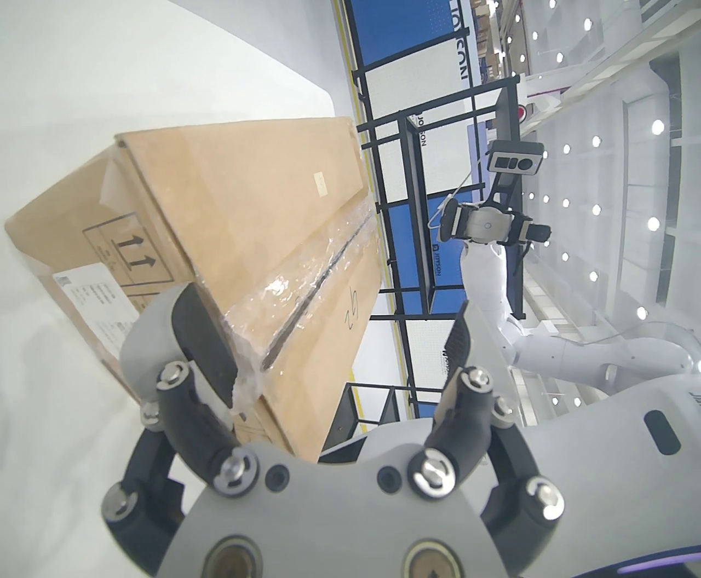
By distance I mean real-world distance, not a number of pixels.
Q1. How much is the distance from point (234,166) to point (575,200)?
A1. 237.1 inches.

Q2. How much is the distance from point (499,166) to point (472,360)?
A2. 15.5 inches.

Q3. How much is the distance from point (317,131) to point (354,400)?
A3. 81.2 inches.

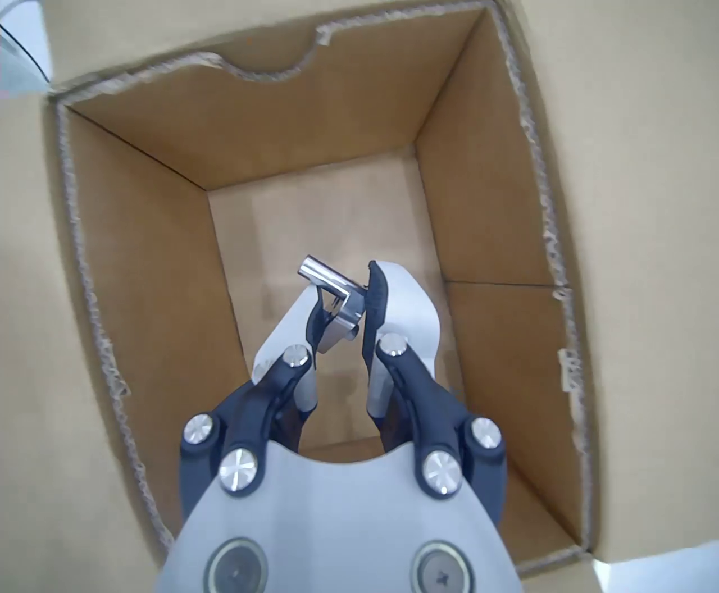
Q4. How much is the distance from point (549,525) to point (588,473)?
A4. 2.1 inches.

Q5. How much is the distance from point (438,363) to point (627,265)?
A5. 7.5 inches.

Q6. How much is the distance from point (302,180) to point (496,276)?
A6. 7.9 inches.

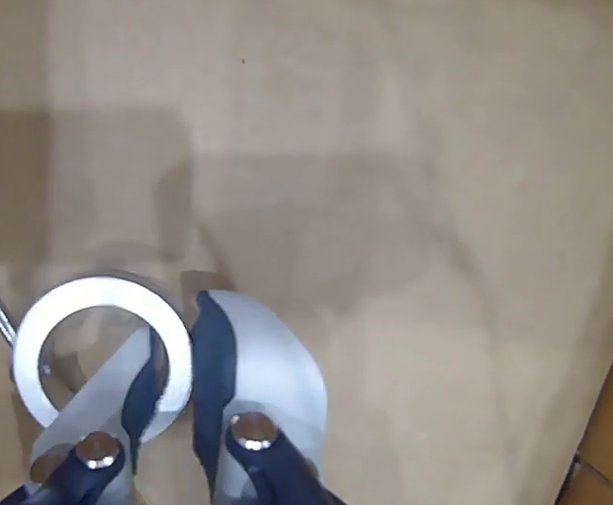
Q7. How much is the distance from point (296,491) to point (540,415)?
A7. 4.6 inches.

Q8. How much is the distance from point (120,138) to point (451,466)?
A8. 5.8 inches.

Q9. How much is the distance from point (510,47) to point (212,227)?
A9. 3.5 inches.

